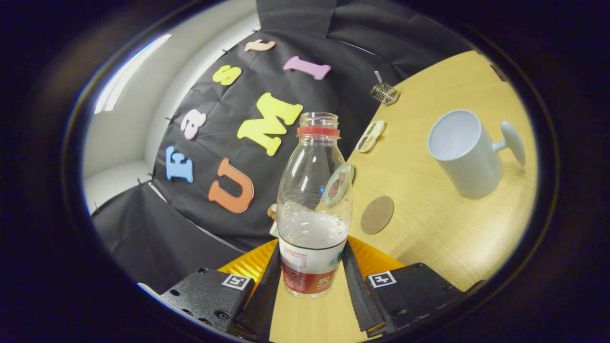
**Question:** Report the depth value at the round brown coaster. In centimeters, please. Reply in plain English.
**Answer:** Somewhere near 34.1 centimetres.

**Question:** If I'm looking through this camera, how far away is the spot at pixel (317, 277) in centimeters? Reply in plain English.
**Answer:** Close to 10.7 centimetres.

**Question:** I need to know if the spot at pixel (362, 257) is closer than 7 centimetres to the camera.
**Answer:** no

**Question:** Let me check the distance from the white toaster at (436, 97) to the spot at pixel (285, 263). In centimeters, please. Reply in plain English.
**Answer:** I don't see any white toaster in this image.

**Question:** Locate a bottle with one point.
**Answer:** (313, 204)

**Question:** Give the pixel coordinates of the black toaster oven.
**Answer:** No black toaster oven in view, so I can't say.

